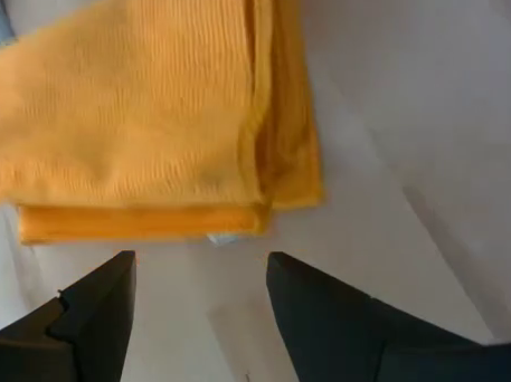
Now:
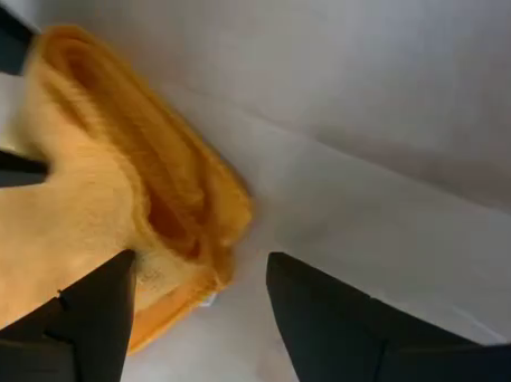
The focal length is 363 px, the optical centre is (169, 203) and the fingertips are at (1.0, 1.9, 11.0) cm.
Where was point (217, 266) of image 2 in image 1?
[260, 216]
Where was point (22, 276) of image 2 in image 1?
[66, 112]
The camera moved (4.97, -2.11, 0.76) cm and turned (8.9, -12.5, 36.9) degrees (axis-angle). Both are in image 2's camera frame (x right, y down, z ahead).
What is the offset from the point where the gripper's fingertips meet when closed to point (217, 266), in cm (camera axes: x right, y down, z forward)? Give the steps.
Match in image 1: (260, 216)
Lens distortion: small
With the camera's turn undone = (260, 216) rotated by (-8.9, 12.5, -36.9) degrees = (352, 184)
Disparity in x = 352 - 217 = 135 px
Pixels from centre = 352 - 169 = 183 px
Depth = (focal length * move right - pixels from centre * move ahead) / disparity = (363 * 4.97 - 183 * 0.76) / 135 = (1804.11 - 139.08) / 135 = 1665.03 / 135 = 12.3 cm
Right of the camera = (x - centre x) * depth / focal length = (217 - 169) * 12.3 / 363 = 1.6 cm
Down from the camera = (y - centre y) * depth / focal length = (266 - 203) * 12.3 / 363 = 2.1 cm
Offset = (right, down, depth) - fingertips = (1.6, 2.1, 12.3) - (1.0, 1.9, 11.0) = (0.6, 0.2, 1.3) cm
Would closing now pinch that exact spot? maybe
